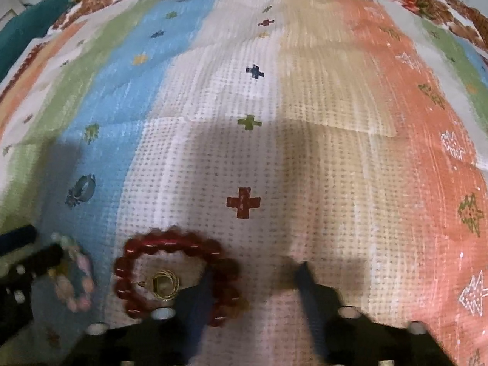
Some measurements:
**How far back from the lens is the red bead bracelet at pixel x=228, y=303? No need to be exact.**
12 centimeters

